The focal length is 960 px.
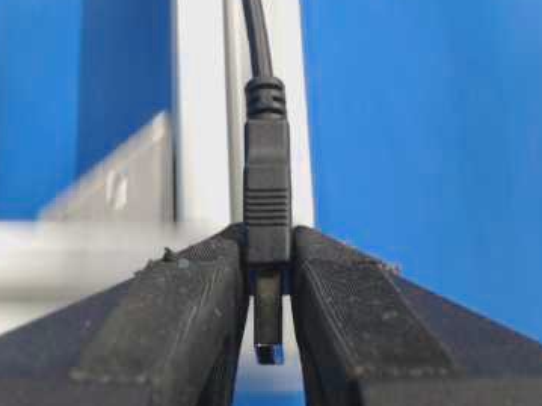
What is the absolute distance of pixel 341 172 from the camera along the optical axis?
0.245m

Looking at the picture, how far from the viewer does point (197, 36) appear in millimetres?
227

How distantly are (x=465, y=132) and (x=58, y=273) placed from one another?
0.118 metres

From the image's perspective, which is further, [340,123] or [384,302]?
[340,123]

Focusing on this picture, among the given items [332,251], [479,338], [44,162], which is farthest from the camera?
[44,162]

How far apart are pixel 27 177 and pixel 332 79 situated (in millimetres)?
84

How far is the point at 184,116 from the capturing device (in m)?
0.216

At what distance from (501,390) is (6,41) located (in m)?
0.198

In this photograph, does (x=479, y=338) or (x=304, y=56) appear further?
(x=304, y=56)

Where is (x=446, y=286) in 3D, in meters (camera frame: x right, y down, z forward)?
(0.043, 0.020, 0.236)

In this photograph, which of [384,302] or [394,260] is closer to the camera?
[384,302]

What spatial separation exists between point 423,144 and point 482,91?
2.5 centimetres

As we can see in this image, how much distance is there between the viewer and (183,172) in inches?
8.24

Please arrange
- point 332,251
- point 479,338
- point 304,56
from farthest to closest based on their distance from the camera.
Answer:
point 304,56 → point 332,251 → point 479,338

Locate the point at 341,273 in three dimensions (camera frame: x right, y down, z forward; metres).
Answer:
(0.009, 0.009, 0.120)

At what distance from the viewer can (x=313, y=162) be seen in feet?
0.803

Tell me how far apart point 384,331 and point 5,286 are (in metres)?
0.118

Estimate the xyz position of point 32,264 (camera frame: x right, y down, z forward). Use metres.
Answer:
(-0.048, 0.012, 0.193)

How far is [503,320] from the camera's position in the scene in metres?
0.234

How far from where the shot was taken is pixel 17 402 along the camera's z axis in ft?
0.239

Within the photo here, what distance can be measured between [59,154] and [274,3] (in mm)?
64

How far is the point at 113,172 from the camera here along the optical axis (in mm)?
209

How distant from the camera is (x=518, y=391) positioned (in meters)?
0.074
